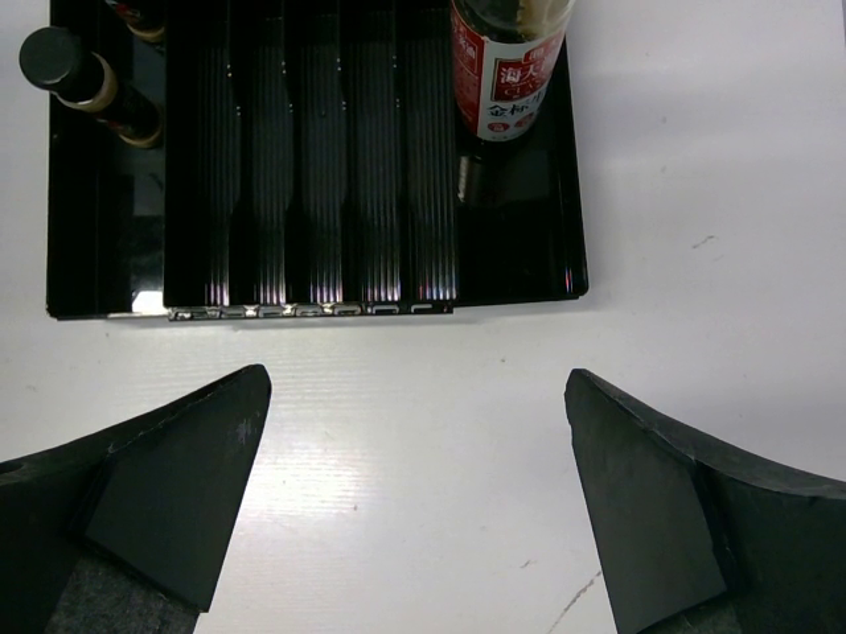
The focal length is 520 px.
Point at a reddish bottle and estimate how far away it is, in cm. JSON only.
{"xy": [506, 40], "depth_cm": 25.9}
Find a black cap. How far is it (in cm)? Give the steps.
Pixel: (57, 65)
Endpoints: (51, 90), (75, 35)
Size in pixels = √((75 - 51)² + (90 - 35)²) = 60 px
True size ≈ 3.7 cm
Distance from the camera = focal length × true size / size in pixels = 520 × 3.7 / 60 = 32.1 cm
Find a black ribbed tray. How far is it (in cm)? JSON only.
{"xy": [331, 190], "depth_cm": 41.2}
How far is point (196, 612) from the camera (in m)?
0.107
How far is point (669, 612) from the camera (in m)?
0.083
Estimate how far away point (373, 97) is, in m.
0.415
